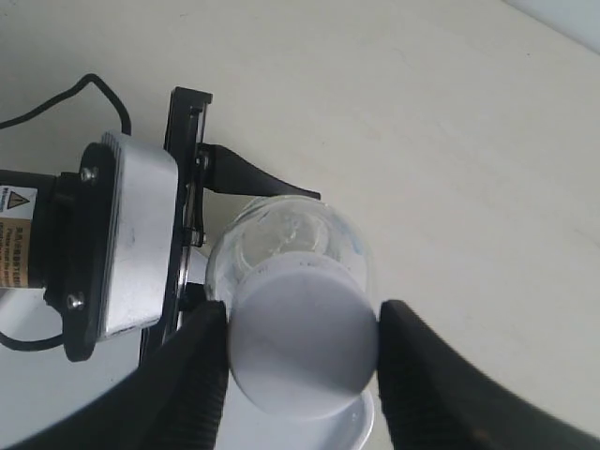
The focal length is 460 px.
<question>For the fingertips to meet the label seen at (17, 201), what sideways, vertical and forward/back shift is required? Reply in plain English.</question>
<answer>The gripper-frame move from the fingertips to the label seen at (17, 201) is 11.4 cm left, 1.1 cm up and 7.8 cm forward.</answer>
